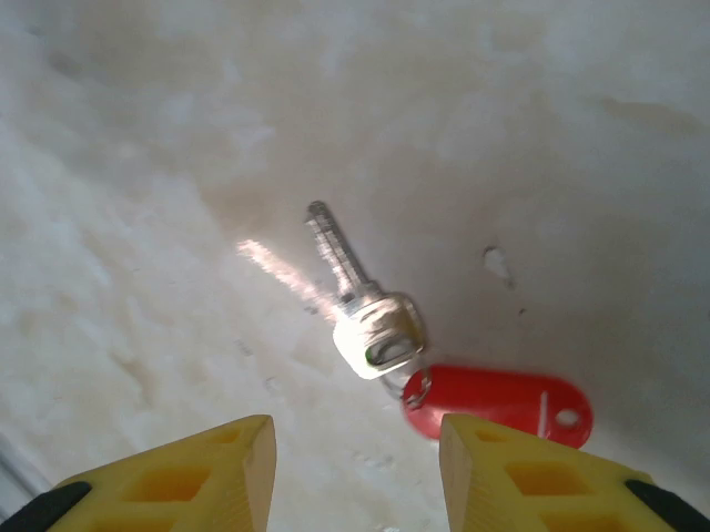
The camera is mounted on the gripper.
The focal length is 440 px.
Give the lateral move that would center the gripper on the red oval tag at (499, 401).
37 mm to the right

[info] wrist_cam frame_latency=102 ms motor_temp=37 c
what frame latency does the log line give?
the log gives a frame latency of 102 ms.

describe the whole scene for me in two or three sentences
a shiny key attached to a red tag is lying on a beige and grey mottled surface, with a bright streak of reflected light beside it. two yellow gripper fingers reach in from the bottom corners. the surface has a few small marks and chips but is otherwise mostly clear.

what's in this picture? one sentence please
a metal key on a ring with a red plastic tag lies on a pale, mottled surface, with two yellow gripper fingers at the bottom of the view.

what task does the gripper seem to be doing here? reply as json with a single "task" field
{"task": "picking up a key with a tag from the floor"}

